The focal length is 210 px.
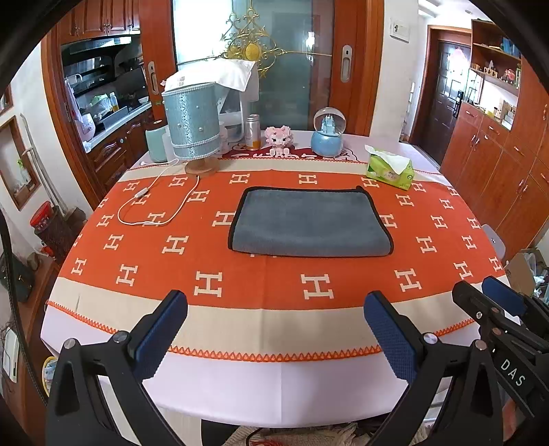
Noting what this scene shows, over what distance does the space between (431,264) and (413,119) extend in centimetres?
334.1

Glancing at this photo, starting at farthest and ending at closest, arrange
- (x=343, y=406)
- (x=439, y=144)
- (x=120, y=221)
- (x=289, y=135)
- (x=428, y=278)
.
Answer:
(x=439, y=144) > (x=289, y=135) > (x=120, y=221) > (x=428, y=278) > (x=343, y=406)

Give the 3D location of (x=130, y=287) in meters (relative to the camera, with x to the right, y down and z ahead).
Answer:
(-0.258, 0.099, 0.311)

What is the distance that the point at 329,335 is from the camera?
26.6cm

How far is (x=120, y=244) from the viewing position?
14.84 inches

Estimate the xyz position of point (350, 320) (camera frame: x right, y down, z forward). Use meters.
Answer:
(0.115, 0.130, 0.280)

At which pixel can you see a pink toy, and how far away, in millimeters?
(279,137), 582 millimeters

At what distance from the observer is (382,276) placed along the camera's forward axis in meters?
0.328

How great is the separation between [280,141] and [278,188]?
0.678 ft

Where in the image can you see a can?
(253, 132)

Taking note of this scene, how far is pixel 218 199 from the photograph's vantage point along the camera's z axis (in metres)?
0.469

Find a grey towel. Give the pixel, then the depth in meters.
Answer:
[310,223], 0.399 meters

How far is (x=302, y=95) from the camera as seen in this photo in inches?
28.41

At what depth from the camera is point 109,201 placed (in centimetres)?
48.5

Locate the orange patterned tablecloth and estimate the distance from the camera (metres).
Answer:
(260, 284), 0.324 metres

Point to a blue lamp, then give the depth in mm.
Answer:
(192,126), 417 mm

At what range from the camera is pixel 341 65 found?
1.901ft

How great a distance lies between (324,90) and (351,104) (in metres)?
0.122

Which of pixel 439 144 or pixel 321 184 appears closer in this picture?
pixel 321 184

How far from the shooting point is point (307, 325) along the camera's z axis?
27.9 cm

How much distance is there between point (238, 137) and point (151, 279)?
54.3 centimetres

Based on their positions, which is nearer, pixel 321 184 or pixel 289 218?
pixel 289 218

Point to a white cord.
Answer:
(140, 193)
